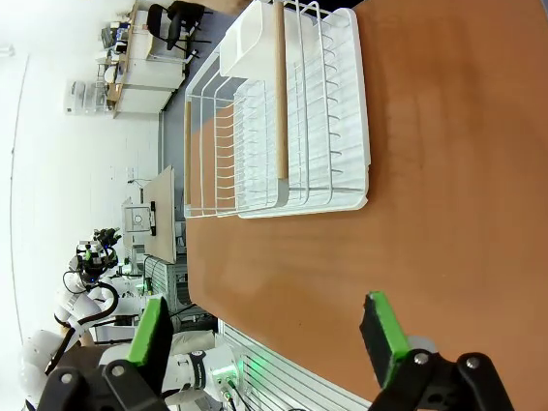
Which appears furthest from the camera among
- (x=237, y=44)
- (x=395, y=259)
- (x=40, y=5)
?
(x=40, y=5)

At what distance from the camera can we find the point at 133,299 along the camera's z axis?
2951 millimetres

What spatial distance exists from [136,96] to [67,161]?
1131mm

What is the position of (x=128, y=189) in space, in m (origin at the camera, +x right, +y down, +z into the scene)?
(-1.773, -0.210, 4.021)

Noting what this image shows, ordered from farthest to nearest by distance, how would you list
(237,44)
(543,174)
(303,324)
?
1. (303,324)
2. (237,44)
3. (543,174)

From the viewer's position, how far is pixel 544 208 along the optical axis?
0.845 feet

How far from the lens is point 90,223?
374.4 centimetres

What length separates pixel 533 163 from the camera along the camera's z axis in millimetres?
268

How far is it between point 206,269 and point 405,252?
2.475ft

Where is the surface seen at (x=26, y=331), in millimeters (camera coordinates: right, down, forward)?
(-2923, 1454, 3212)

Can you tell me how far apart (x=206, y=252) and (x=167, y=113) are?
3696 mm

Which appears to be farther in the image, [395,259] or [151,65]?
[151,65]

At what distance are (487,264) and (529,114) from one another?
0.158m

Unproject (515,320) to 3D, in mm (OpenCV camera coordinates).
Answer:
(239, 111, 275)

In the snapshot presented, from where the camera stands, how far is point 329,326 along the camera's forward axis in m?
0.532

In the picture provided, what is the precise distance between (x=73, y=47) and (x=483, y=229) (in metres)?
4.781

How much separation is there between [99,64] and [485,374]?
4.570 metres

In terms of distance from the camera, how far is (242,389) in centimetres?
100.9

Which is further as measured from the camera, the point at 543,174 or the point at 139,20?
the point at 139,20

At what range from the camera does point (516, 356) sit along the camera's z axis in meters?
0.266

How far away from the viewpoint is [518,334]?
0.269 metres

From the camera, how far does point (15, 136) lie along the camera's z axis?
3308 millimetres

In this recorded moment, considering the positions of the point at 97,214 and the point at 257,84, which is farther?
the point at 97,214
